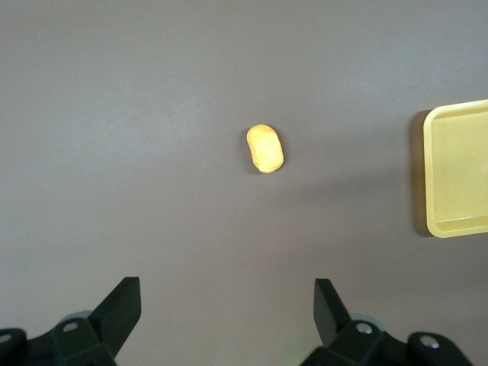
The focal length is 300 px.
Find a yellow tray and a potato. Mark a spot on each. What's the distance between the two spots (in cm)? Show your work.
Yellow tray: at (456, 127), depth: about 57.8 cm
Potato: at (267, 152), depth: about 53.5 cm
Offset in the image plane: about 38.1 cm
Depth offset = 57.8 - 53.5 = 4.3 cm
Distance = sqrt(offset in the image plane^2 + depth offset^2) = sqrt(38.1^2 + 4.3^2) = 38.3 cm
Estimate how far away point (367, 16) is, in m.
0.550
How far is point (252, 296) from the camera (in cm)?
64.9
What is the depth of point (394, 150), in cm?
58.9
